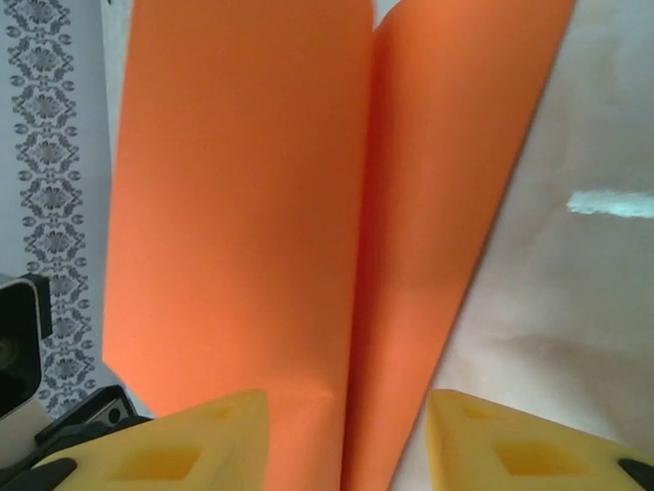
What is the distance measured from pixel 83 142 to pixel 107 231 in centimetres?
12.3

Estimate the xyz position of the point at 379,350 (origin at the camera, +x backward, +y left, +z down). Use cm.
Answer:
(-13.3, -1.5, 3.0)

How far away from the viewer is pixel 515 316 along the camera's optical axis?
0.104 meters

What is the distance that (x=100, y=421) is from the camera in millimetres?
181

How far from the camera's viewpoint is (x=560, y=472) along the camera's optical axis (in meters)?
0.067

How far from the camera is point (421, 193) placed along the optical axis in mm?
116

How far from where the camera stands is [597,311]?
8.8 centimetres

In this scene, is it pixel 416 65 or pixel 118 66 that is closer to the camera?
pixel 416 65

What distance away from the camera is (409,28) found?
11.4 cm

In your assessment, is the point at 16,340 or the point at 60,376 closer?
the point at 16,340

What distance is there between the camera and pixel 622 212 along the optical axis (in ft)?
0.270

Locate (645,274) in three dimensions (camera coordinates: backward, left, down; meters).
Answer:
(-0.080, -0.057, 0.005)

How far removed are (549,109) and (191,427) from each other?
0.090 meters

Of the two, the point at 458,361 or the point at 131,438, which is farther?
the point at 458,361

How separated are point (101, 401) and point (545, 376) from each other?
0.541ft

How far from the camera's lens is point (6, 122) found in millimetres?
580

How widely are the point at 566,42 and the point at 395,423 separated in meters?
0.107

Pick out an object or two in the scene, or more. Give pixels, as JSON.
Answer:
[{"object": "creased wedge", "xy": [312, 185]}]
